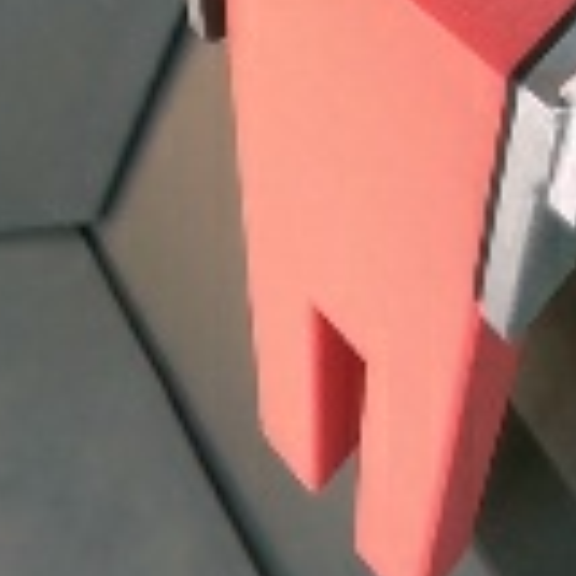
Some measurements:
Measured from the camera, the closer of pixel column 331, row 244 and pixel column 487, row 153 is pixel column 487, row 153.
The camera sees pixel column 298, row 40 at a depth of 13.9 cm.
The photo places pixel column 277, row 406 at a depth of 22.5 cm.
